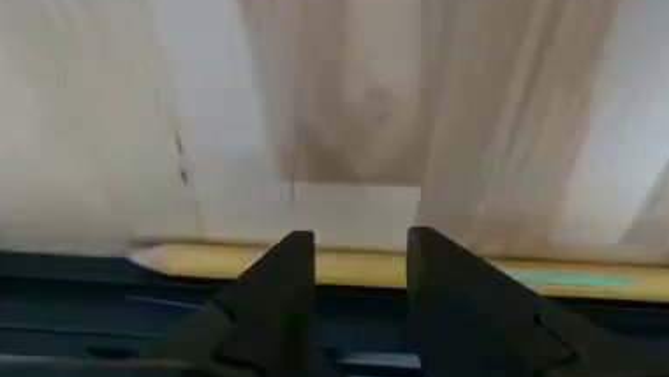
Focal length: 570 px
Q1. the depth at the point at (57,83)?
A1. approx. 10.3 centimeters

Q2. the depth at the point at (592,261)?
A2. approx. 13.8 centimeters

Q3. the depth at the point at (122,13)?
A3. approx. 9.1 centimeters

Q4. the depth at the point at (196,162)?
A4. approx. 11.7 centimeters

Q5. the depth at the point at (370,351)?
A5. approx. 13.3 centimeters

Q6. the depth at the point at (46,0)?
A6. approx. 9.0 centimeters

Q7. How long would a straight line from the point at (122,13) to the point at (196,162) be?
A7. approx. 3.6 centimeters

